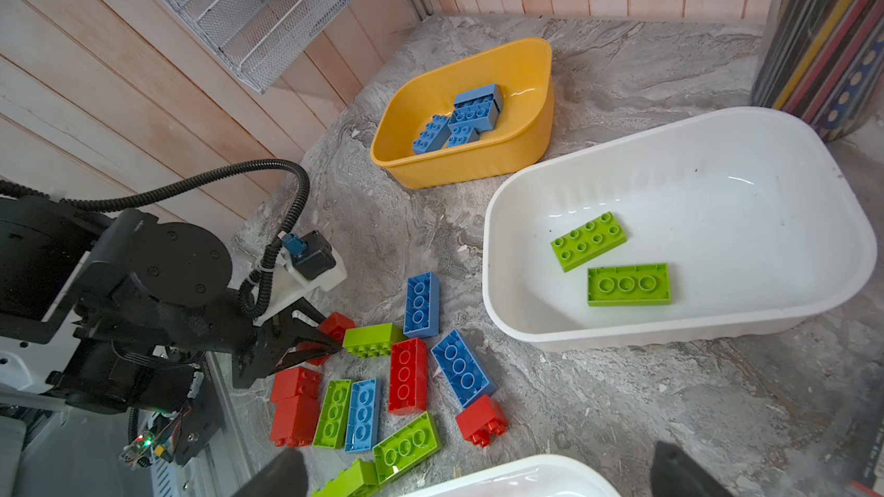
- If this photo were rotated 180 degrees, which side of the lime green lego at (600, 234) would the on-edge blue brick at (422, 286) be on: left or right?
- right
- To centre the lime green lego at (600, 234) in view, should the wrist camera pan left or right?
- right
